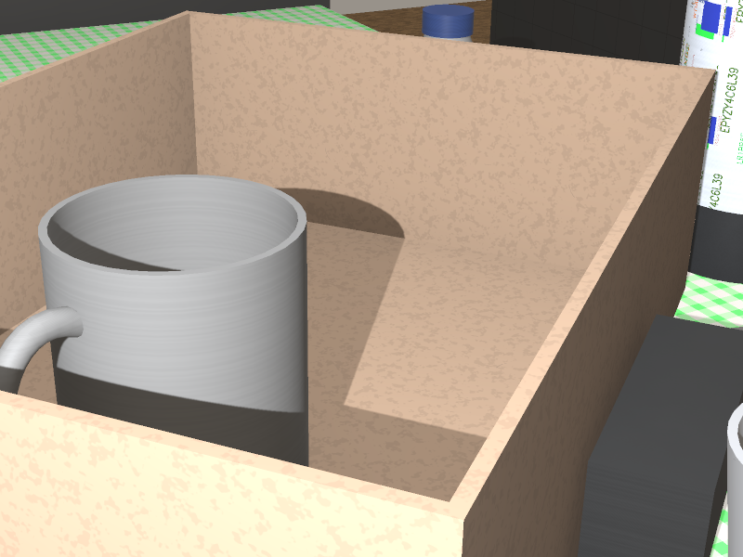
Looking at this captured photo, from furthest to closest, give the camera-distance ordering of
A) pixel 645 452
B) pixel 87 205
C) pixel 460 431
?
pixel 460 431 → pixel 87 205 → pixel 645 452

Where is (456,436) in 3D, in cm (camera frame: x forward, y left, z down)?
(49.6, -3.6, 6.6)

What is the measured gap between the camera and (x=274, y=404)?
0.407 metres

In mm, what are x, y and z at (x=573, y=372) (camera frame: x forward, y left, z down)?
(349, -59, 28)

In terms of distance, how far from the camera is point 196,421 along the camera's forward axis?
392 millimetres

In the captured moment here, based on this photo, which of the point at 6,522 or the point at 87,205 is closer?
the point at 6,522

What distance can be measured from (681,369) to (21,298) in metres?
0.319

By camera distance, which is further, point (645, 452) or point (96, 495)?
point (645, 452)

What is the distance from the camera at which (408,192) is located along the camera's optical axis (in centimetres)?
67.4

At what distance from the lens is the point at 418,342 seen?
572 millimetres

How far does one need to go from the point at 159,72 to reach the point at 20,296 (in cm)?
15.8

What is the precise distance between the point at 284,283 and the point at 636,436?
0.131m

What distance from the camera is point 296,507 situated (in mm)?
268

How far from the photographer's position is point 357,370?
545 mm

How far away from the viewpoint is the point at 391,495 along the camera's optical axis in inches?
10.19

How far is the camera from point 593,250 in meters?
0.645

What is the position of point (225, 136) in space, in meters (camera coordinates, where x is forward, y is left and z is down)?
(0.706, 0.087, -0.085)

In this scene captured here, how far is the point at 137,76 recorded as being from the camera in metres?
0.644

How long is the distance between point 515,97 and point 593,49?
646mm

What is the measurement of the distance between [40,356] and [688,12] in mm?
374

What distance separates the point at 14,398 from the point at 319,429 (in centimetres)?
21.9

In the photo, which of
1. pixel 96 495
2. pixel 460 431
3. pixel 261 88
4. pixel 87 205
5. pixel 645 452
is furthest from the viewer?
pixel 261 88

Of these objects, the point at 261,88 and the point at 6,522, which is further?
the point at 261,88
